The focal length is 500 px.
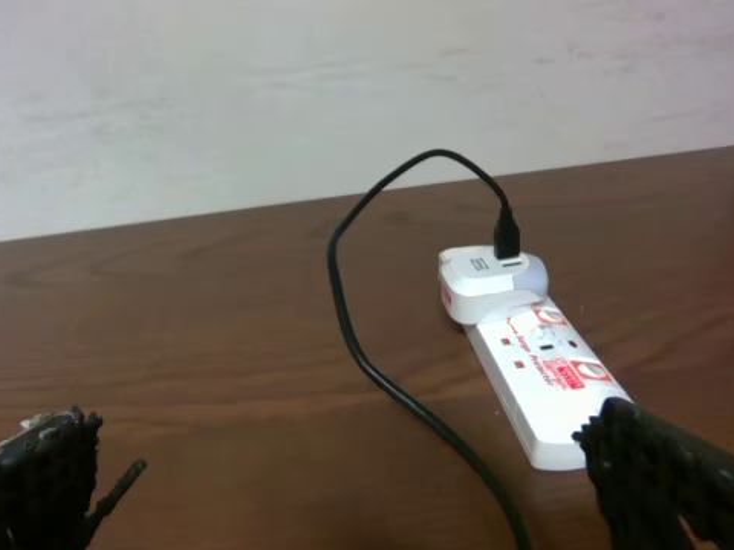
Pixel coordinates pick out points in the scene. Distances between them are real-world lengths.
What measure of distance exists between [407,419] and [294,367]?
9.4cm

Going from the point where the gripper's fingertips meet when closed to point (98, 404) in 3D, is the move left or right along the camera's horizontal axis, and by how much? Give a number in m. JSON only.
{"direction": "left", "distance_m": 0.186}

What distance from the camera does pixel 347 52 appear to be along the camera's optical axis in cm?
54.2

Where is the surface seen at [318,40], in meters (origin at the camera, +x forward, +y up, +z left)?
(0.531, 0.254, 0.053)

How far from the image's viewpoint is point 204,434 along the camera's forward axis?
0.313 meters

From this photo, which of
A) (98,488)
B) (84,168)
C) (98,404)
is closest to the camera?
(98,488)

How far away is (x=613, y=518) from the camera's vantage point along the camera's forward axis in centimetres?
9.2

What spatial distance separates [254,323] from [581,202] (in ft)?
1.221

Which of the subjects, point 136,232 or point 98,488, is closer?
point 98,488

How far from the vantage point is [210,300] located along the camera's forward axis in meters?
0.446

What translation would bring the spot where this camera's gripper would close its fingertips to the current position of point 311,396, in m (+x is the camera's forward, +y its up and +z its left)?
(0.241, -0.048, 0.031)

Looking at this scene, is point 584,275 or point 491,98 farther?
point 491,98

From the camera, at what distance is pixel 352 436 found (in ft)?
0.998

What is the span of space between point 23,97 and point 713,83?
794 mm

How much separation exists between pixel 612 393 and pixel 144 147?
529 millimetres

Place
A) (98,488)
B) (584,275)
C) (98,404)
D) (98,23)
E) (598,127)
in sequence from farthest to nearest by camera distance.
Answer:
(598,127) → (98,23) → (584,275) → (98,404) → (98,488)

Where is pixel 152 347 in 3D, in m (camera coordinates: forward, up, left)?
(0.393, -0.059, 0.176)

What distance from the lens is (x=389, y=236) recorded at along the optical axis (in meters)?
0.520

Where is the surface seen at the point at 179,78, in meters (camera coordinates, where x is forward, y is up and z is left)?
(0.530, 0.217, 0.207)

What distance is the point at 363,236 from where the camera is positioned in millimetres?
526

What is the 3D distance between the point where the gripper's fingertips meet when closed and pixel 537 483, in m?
0.215

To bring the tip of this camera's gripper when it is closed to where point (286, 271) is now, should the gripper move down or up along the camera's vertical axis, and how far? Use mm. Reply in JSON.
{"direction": "up", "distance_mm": 38}

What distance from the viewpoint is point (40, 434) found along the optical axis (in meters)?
0.079

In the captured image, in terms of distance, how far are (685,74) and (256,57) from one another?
0.499m

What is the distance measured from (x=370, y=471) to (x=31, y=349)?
12.52 inches

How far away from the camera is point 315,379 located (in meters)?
0.348

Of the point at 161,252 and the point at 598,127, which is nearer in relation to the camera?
the point at 161,252
